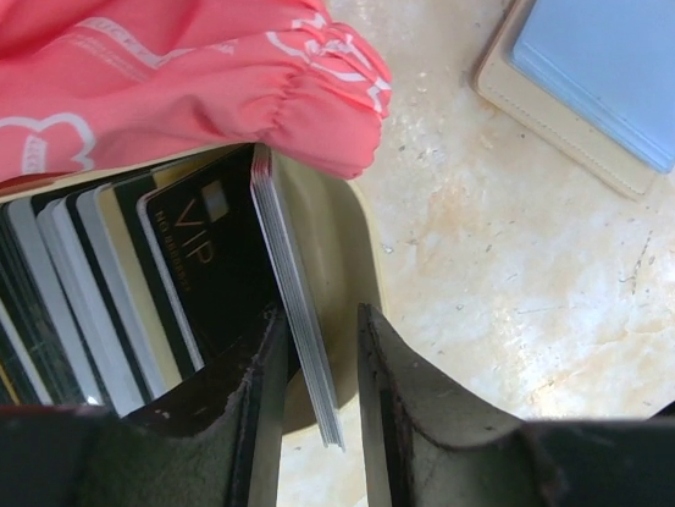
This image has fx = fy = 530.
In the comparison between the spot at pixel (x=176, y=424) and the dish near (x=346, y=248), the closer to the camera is the spot at pixel (x=176, y=424).
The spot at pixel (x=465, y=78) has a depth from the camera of 20.1 centimeters.
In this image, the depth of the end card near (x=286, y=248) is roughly 14.3 centimeters.
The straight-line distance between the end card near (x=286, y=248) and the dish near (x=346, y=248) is 3.6 centimeters.
